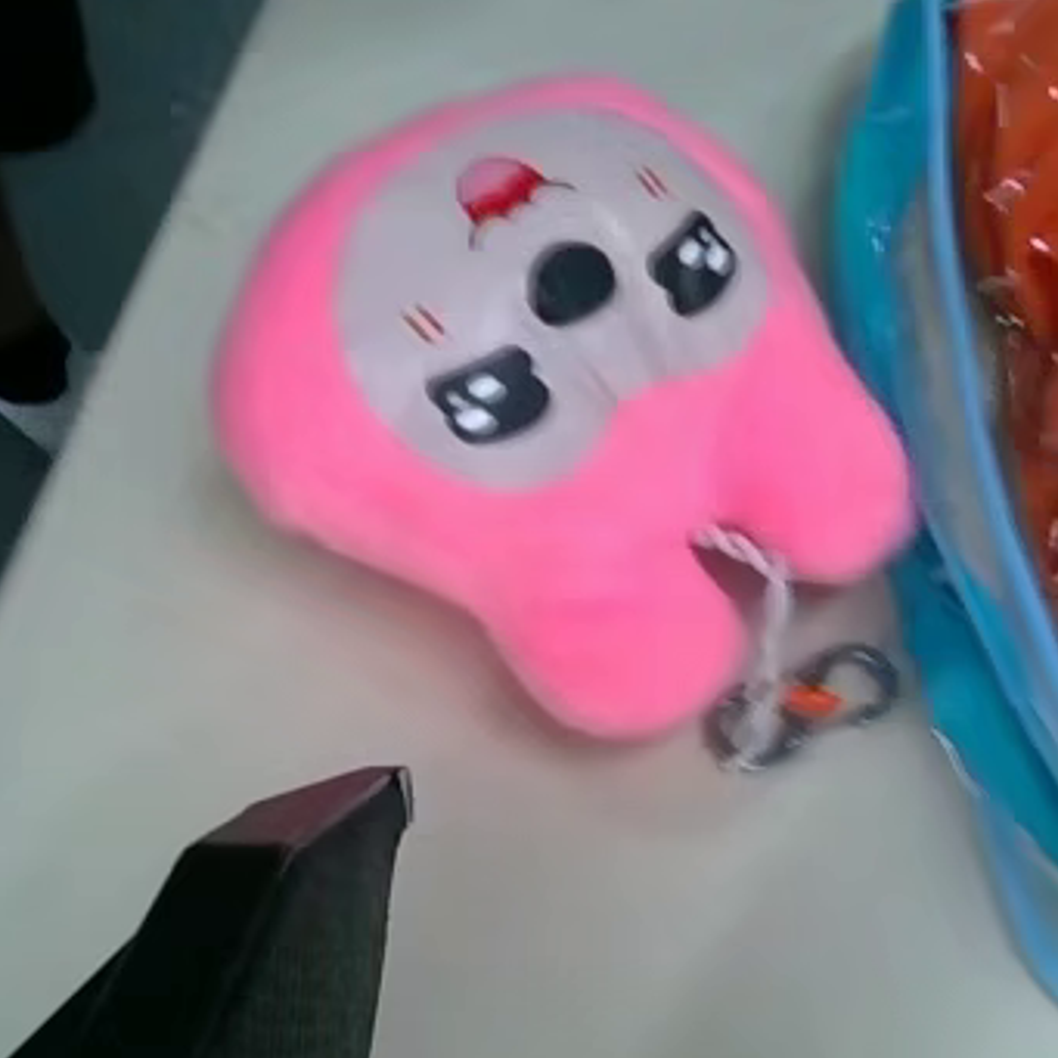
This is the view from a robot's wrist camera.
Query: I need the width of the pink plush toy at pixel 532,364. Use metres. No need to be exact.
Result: 0.08 metres
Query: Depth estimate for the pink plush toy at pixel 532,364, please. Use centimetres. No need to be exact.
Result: 17 centimetres
